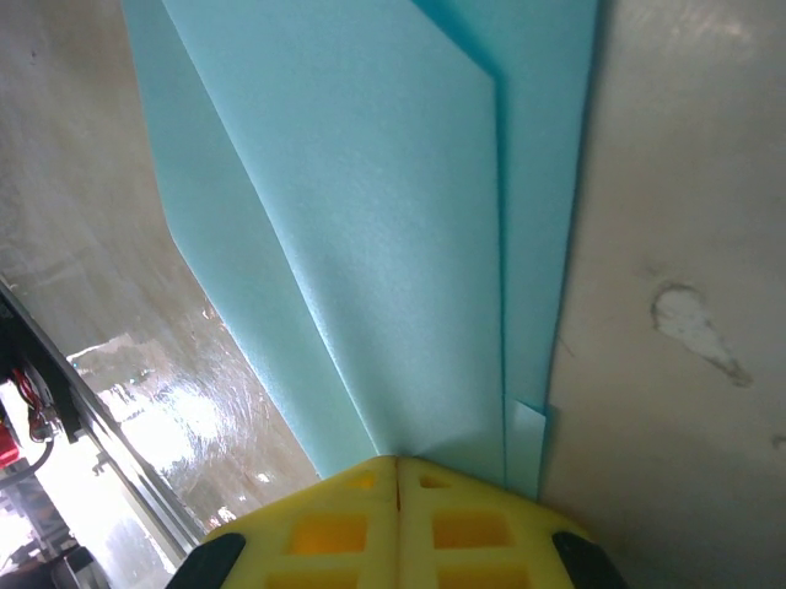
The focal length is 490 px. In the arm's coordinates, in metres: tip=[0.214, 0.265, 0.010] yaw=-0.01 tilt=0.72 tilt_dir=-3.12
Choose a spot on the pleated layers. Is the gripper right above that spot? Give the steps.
Pleated layers: pixel (393, 222)
Where the gripper would land: (402, 477)
Offset right in the picture ≈ 0.001 m
Offset up in the picture ≈ 0.053 m
Picture right, in the arm's axes = (cos(yaw), sin(yaw)) = (cos(-0.01), sin(-0.01)) = (1.000, -0.010)
Picture up, in the arm's axes = (-sin(yaw), cos(yaw)) = (0.010, 1.000)
Move = offset right · picture right + offset up · picture up = 0.001 · (1.000, -0.010) + 0.053 · (0.010, 1.000) = (0.002, 0.053) m
Goal = tip + move = (0.214, 0.265) + (0.002, 0.053) = (0.216, 0.318) m
Length of the move = √(0.002² + 0.053²) = 0.053 m
Lined up (within 0.02 m)? 0.053 ≥ 0.02, so no
